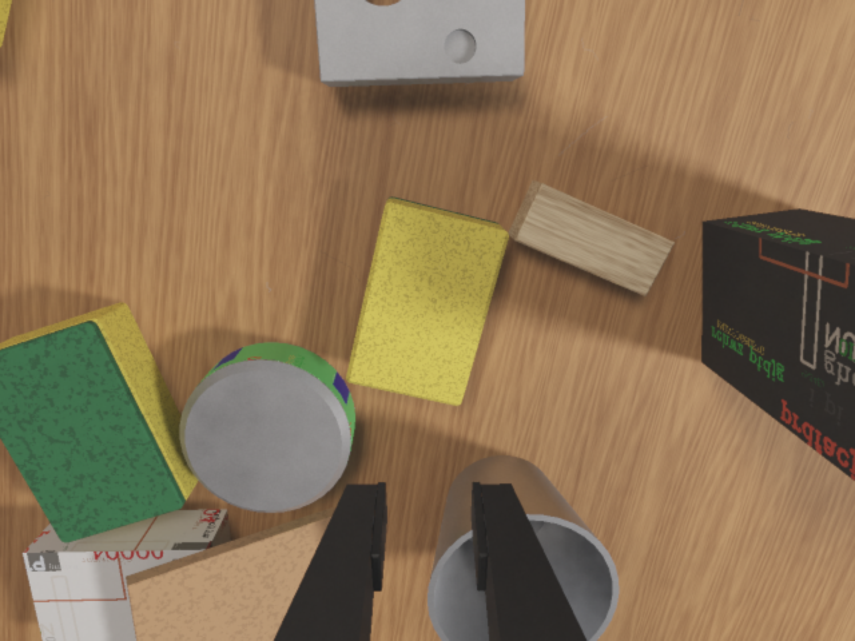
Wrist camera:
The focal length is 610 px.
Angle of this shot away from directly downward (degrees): 17
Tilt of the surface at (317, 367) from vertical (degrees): 0
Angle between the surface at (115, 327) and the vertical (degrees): 0
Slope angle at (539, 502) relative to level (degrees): 80
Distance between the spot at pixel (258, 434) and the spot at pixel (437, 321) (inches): 4.1
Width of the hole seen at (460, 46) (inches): 0.5
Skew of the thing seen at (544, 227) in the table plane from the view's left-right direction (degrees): 23
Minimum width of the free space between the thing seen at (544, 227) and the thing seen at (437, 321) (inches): 0.2
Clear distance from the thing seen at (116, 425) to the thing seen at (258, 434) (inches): 0.3
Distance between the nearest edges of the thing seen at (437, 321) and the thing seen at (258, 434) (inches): 0.4
